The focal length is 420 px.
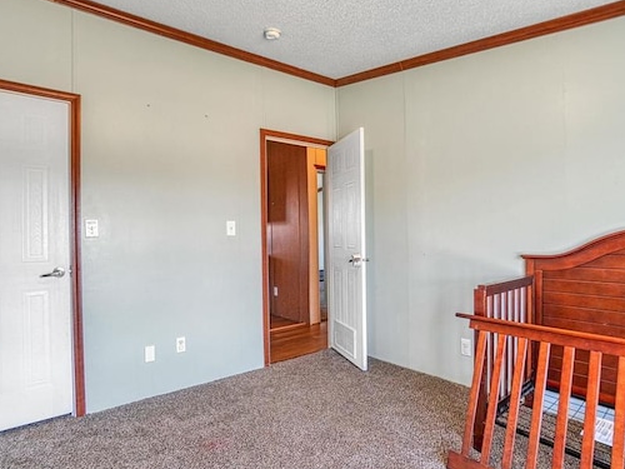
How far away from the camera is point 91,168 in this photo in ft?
8.61

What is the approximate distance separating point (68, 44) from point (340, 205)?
7.49 feet

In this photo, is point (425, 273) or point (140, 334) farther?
point (425, 273)

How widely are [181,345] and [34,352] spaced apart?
2.92 ft

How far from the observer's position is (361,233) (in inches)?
132

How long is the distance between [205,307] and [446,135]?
7.33 ft

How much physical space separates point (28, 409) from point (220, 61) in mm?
2623

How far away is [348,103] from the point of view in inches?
154

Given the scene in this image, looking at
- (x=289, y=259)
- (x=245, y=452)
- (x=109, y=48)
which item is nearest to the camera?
(x=245, y=452)

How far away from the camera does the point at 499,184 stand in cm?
296

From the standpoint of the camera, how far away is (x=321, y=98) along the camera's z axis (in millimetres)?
3909

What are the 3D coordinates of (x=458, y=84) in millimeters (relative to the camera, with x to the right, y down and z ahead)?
(1094, -1127, 3158)

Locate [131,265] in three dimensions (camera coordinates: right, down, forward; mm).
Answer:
(-1192, 206, 2794)

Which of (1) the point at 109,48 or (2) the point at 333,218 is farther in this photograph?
(2) the point at 333,218

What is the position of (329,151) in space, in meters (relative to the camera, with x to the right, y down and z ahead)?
(0.16, -0.77, 3.94)

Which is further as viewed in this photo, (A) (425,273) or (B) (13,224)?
(A) (425,273)

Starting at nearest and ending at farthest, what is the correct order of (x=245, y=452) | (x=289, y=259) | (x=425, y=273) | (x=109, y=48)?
(x=245, y=452) → (x=109, y=48) → (x=425, y=273) → (x=289, y=259)

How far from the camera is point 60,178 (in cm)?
253

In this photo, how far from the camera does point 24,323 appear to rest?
2431mm

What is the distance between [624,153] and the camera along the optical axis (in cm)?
247

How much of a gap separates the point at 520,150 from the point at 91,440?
3.16 meters

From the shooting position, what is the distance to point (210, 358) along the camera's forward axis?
3.17 metres

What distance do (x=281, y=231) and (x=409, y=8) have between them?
10.9 feet
